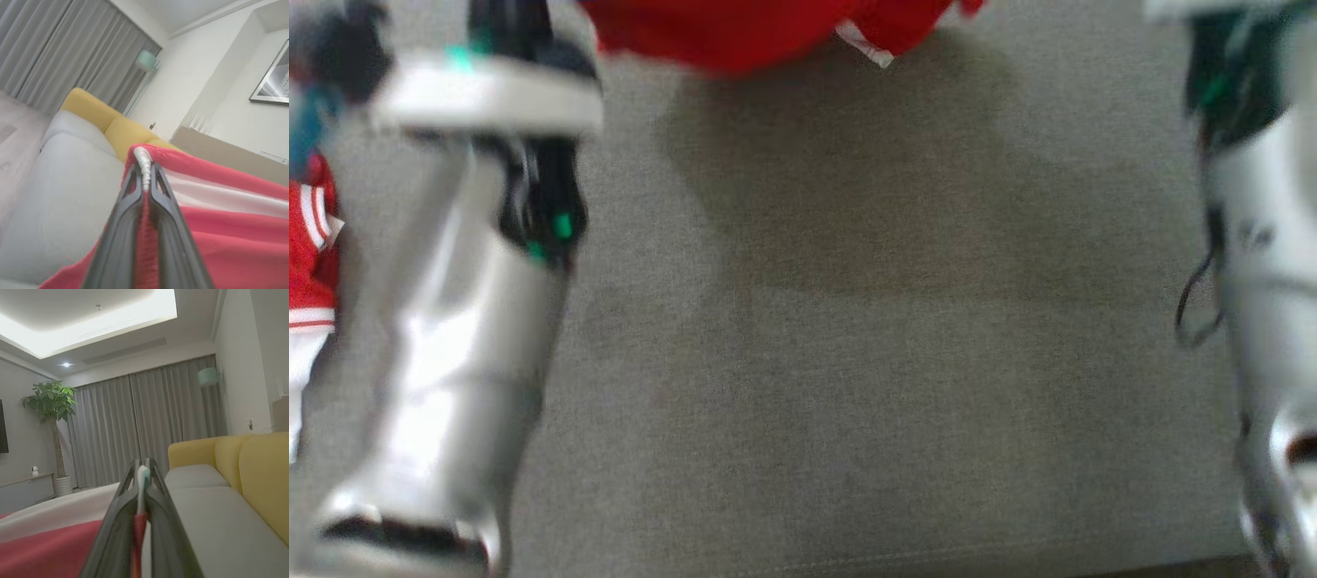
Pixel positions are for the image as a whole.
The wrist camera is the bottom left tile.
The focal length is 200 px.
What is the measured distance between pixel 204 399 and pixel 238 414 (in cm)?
108.3

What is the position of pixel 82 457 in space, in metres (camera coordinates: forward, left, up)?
(3.929, 1.246, -0.474)

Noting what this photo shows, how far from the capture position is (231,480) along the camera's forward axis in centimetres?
150.1

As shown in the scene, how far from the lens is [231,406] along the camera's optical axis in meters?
2.76

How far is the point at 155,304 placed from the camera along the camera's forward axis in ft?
8.71

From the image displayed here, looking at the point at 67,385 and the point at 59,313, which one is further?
the point at 67,385

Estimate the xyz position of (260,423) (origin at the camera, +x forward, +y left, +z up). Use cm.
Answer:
(171.6, -99.7, 8.6)

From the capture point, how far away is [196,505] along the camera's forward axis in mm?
1003

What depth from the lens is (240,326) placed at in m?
1.94

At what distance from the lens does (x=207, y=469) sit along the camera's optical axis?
6.877 feet

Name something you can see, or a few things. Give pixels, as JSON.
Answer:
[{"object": "red-and-white garment", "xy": [23, 545]}]

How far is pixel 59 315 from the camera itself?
2.60 m

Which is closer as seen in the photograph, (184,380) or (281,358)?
(281,358)

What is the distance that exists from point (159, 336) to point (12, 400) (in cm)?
240.8

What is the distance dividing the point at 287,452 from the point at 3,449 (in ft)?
9.45

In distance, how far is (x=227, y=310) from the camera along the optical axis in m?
2.31

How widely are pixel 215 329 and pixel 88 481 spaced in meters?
3.41

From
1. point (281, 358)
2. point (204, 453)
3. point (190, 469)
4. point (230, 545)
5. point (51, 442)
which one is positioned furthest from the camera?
point (51, 442)
